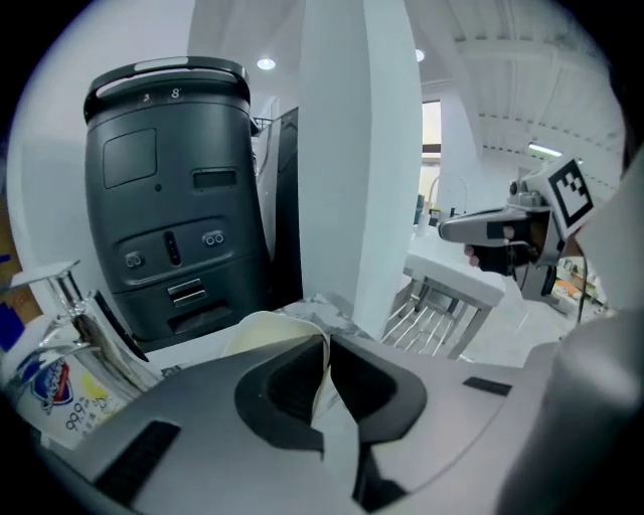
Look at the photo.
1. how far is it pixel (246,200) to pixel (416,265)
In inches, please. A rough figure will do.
21in
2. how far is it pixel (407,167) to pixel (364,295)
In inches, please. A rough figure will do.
11in
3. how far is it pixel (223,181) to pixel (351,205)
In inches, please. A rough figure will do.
14in
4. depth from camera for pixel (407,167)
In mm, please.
265mm
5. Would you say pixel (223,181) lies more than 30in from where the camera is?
no
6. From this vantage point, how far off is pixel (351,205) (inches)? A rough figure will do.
10in
